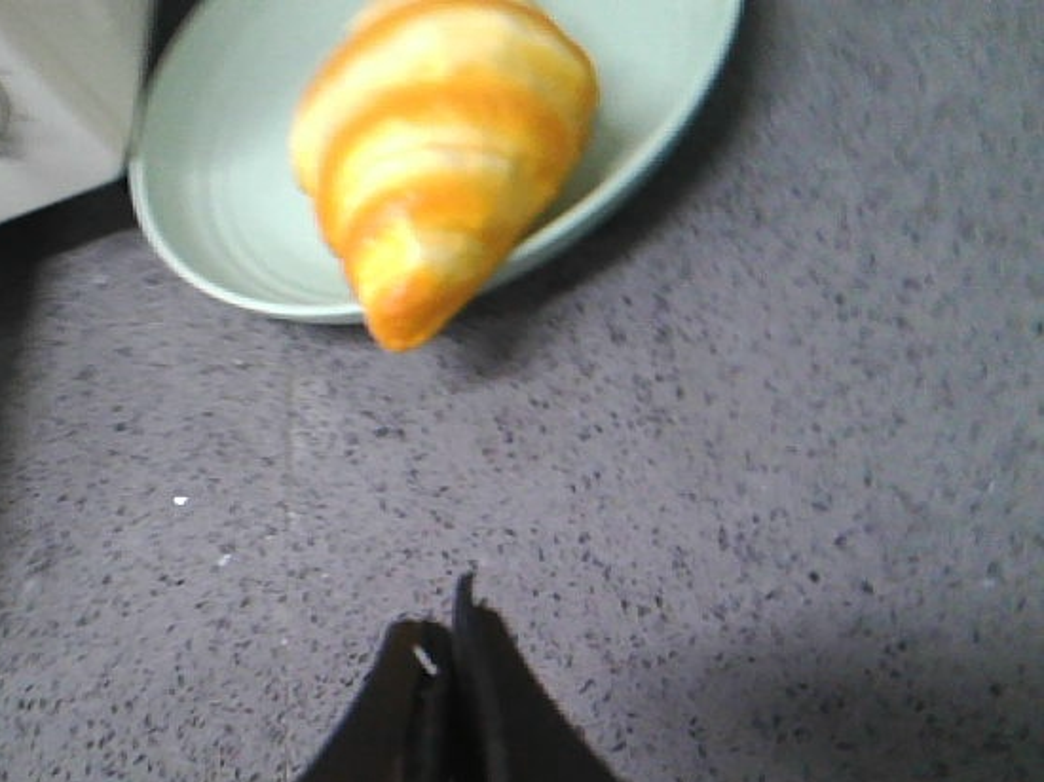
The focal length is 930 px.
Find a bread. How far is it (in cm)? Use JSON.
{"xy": [441, 152], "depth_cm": 21.5}
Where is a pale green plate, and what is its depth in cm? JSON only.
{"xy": [217, 181], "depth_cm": 31.8}
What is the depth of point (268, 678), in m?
0.24
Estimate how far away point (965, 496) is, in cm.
19.4
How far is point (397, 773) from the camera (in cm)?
7.9
